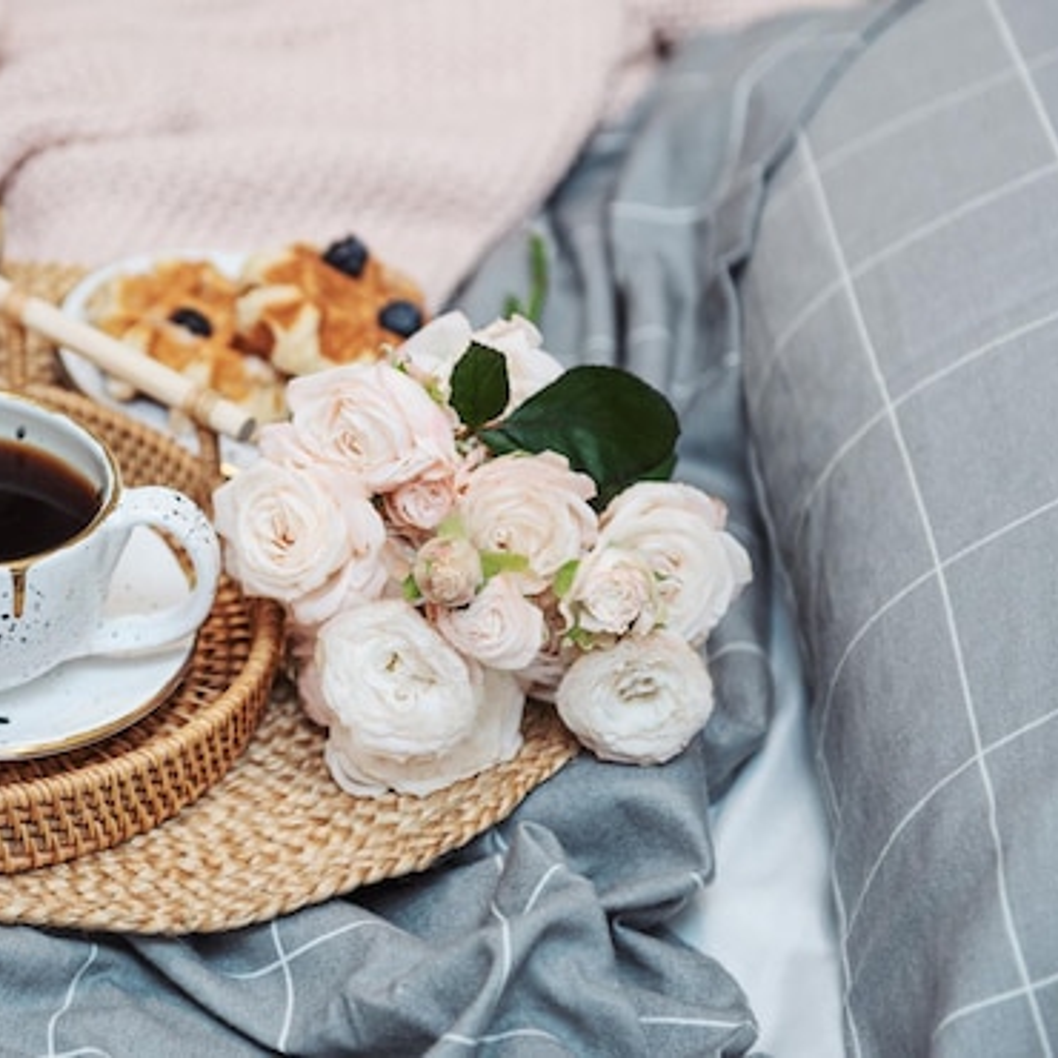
Q1. 7 cm wide hole, the rose bouquet @ (484, 559) pass or not
(Y/N)
A1. N.

Q2. Tell me how far into the scene the white saucer @ (1, 713) sits, measured from the camera. (Unit: cm) No need to be exact. Digits only.
A2. 94

Q3. Distance from the rose bouquet @ (484, 559) to the white saucer @ (1, 713) in cm? No need to be exact. Digits only.
A3. 17

Q4. Camera distance of the rose bouquet @ (484, 559) in cm? No need to be exact. Digits only.
A4. 92

